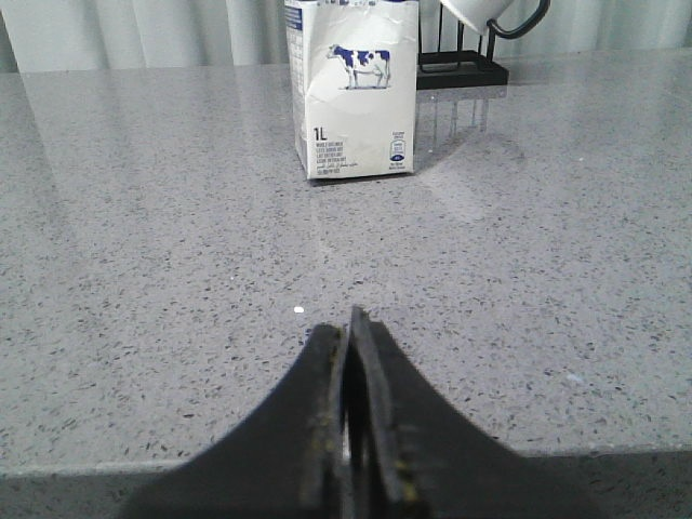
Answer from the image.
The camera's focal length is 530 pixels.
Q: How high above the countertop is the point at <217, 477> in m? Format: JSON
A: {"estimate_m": 0.089}
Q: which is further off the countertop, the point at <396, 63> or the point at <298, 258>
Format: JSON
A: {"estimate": "point at <396, 63>"}
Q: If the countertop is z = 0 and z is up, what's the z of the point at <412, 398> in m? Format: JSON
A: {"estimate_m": 0.080}
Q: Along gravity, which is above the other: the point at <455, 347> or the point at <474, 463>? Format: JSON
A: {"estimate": "point at <474, 463>"}
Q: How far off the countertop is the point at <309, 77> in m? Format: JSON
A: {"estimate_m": 0.072}
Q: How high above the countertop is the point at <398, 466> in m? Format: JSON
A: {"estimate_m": 0.085}
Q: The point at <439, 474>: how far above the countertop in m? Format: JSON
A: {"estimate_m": 0.087}
